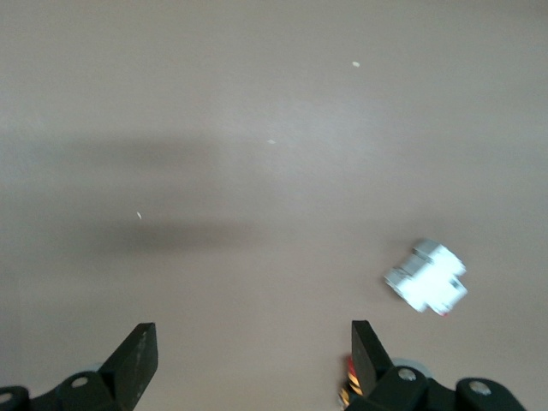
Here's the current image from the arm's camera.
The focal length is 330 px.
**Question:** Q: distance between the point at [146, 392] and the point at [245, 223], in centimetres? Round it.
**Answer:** 24 cm

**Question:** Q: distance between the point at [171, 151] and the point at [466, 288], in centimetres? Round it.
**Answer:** 41 cm

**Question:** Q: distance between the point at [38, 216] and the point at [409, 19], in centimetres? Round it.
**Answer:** 46 cm

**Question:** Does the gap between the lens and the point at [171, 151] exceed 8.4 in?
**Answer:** yes

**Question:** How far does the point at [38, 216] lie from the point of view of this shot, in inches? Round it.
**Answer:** 14 in

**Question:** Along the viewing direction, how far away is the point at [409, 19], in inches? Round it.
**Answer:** 14 in

